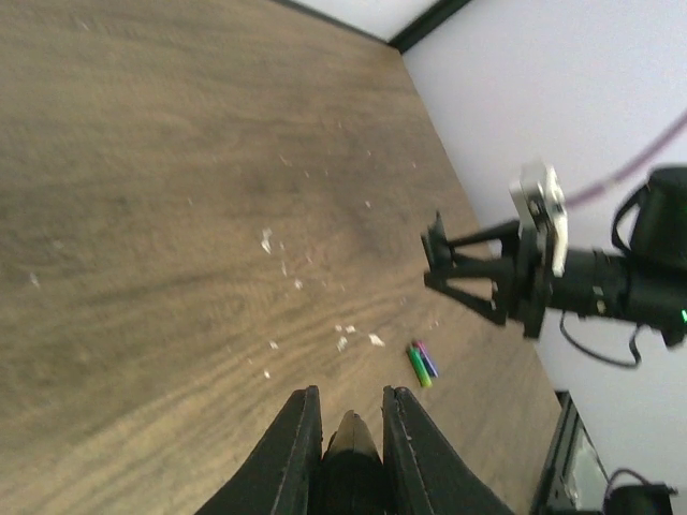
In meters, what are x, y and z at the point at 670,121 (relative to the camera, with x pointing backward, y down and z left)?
(-0.616, -0.207, -0.478)

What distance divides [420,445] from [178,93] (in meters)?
0.354

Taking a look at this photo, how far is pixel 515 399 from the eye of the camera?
23.82 inches

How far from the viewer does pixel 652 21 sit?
606 millimetres

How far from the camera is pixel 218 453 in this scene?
26.0 cm

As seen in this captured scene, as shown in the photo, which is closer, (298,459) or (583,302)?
(298,459)

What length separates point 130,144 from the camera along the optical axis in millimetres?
292

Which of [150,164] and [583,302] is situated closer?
[150,164]

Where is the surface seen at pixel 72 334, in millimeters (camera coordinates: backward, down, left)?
(-225, 39, 149)

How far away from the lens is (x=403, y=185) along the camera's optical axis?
1.906 ft

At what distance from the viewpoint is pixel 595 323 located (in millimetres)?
726

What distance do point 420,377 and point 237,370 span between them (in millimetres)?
221

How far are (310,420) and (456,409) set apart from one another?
442 mm

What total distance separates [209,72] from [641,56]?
62.6cm

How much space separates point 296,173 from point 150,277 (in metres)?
0.194

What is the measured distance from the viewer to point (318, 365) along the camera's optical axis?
0.348 metres

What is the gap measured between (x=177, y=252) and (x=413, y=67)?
687mm

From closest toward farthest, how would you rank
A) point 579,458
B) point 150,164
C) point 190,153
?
point 150,164 < point 190,153 < point 579,458

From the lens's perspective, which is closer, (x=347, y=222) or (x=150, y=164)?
(x=150, y=164)

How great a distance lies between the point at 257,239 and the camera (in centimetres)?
34.8

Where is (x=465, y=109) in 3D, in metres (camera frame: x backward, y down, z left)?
(-0.774, -0.280, -0.217)

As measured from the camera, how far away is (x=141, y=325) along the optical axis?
0.253 meters

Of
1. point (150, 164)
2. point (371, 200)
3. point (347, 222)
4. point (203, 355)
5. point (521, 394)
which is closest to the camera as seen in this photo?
point (203, 355)
